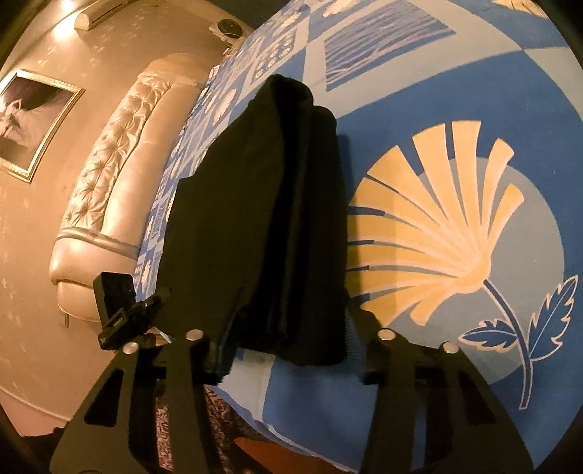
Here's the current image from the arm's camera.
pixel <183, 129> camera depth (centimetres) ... 113
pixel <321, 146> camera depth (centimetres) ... 13
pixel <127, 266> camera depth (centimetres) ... 92
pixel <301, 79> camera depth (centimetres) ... 24
